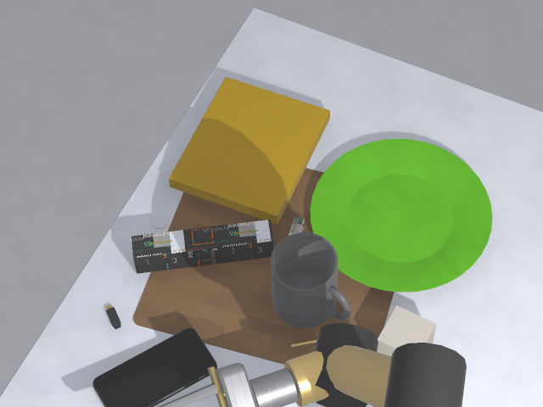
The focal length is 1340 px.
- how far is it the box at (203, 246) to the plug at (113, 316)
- About 16 centimetres.
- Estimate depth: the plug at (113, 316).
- About 187 centimetres.
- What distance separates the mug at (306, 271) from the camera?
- About 190 centimetres.
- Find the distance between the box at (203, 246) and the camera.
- About 188 centimetres.
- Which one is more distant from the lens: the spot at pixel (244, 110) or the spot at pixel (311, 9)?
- The spot at pixel (311, 9).
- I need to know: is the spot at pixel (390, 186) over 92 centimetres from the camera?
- Yes.
